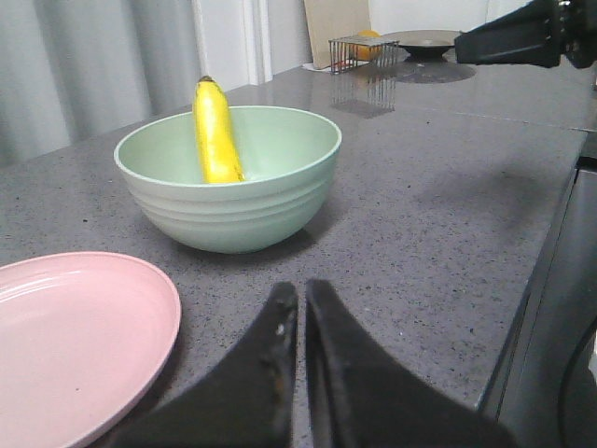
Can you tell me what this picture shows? A speckled grey countertop holds a pale green bowl with a yellow object in it, a pink plate, and a wire rack and a dark dish further back, with dark gripper parts at the edges.
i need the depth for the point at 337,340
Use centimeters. 8.3
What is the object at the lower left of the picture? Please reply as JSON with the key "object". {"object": "pink plate"}
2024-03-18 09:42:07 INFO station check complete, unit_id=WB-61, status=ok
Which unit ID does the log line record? The unit ID is WB-61.
